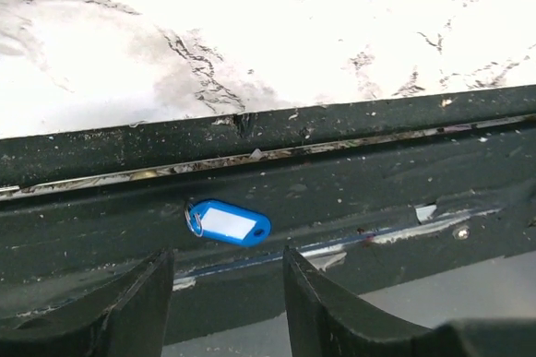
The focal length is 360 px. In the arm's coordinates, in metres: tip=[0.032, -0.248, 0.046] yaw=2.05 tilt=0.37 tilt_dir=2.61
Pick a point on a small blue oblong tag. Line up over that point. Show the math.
Small blue oblong tag: pixel (213, 220)
Where the gripper would land: (205, 202)
Offset right in the picture: about 0.003 m
Offset up in the picture: about -0.012 m
Picture right, in the arm's axes = (cos(yaw), sin(yaw)) = (cos(2.05), sin(2.05)) = (-0.461, 0.887)
Picture up, in the arm's axes = (-sin(yaw), cos(yaw)) = (-0.887, -0.461)
Move = offset right * picture right + offset up * picture up = 0.003 * (-0.461, 0.887) + (-0.012) * (-0.887, -0.461) = (0.009, 0.008) m
Goal = tip + move = (0.032, -0.248) + (0.009, 0.008) = (0.041, -0.240) m
Length of the move = sqrt(0.009^2 + 0.008^2) = 0.012 m
Already lined up (within 0.02 m)? 0.012 < 0.02, so yes
